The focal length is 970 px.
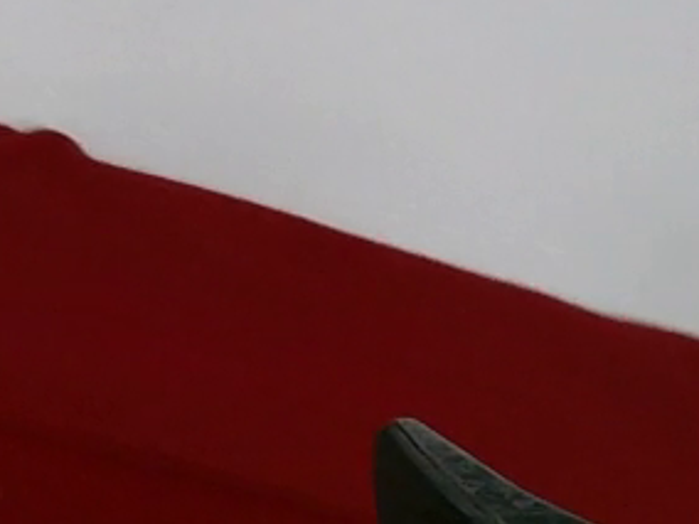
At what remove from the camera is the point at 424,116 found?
1.206ft

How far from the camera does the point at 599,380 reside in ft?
1.204

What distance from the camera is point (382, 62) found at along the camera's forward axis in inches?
14.40

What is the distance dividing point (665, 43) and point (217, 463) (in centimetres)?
24.4

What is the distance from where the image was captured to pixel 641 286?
38.5cm

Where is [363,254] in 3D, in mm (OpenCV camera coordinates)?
(4, -2, 346)

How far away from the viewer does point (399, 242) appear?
355 millimetres

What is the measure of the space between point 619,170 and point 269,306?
0.150 m

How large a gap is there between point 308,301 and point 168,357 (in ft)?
0.172

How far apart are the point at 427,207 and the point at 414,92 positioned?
0.044 metres

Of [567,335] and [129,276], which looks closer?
[129,276]

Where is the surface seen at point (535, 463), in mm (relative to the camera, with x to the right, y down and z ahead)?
(65, 72, 354)

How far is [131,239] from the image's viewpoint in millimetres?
317

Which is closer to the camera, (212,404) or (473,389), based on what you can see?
(212,404)

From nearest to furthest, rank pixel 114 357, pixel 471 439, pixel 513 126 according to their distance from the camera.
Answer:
pixel 114 357 → pixel 471 439 → pixel 513 126

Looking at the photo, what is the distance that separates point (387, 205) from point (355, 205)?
1.2cm

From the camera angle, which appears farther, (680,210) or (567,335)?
(680,210)

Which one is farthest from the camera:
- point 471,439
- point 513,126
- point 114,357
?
point 513,126

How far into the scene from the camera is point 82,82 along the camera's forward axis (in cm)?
32.6

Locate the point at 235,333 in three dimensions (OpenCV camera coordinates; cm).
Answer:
(-3.9, 2.4, 32.5)

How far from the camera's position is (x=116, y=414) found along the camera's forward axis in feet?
1.008

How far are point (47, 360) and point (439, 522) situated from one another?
0.728 feet

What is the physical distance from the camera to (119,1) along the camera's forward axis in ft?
1.102
